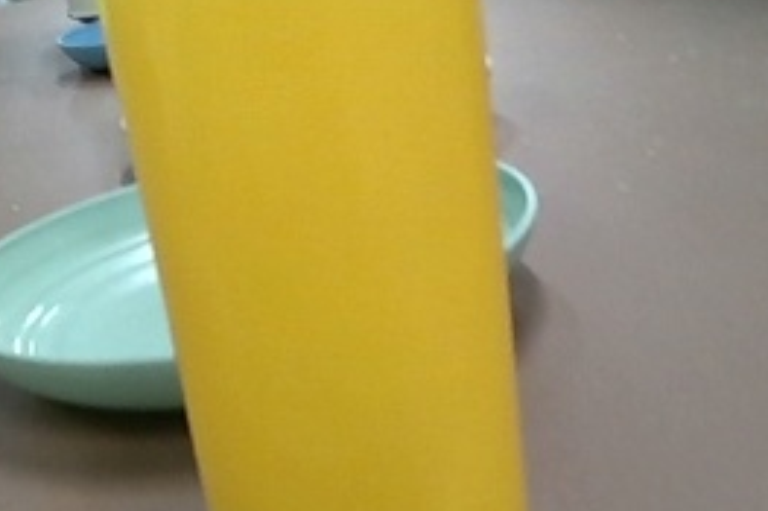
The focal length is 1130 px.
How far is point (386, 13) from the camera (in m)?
0.117
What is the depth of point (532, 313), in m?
0.354
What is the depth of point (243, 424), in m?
0.140
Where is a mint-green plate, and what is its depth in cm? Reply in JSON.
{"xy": [56, 305], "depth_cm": 41.0}
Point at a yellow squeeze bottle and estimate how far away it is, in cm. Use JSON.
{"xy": [290, 4], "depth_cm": 11.5}
